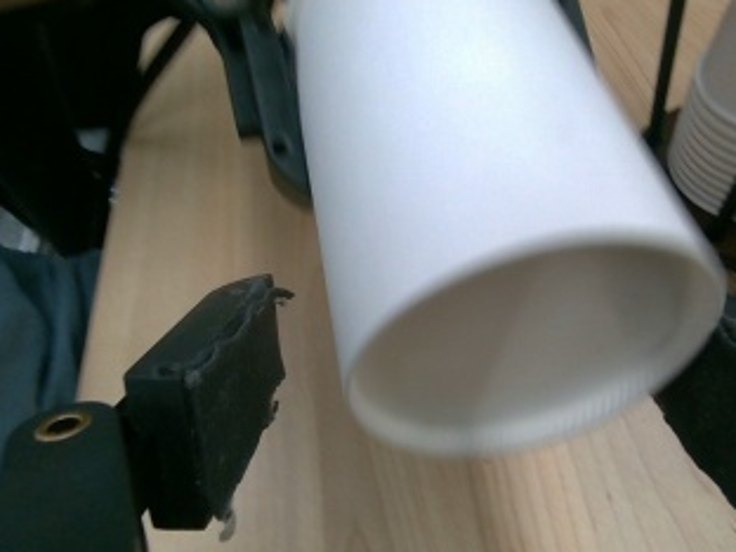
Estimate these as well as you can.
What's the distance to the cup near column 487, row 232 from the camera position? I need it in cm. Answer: about 7 centimeters
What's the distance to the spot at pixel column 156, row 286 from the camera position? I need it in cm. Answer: about 29 centimeters
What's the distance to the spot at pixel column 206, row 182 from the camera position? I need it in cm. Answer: about 33 centimeters
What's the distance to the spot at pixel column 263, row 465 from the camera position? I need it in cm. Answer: about 22 centimeters
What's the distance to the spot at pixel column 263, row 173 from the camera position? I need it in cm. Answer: about 32 centimeters
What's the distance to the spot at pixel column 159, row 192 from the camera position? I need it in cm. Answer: about 34 centimeters
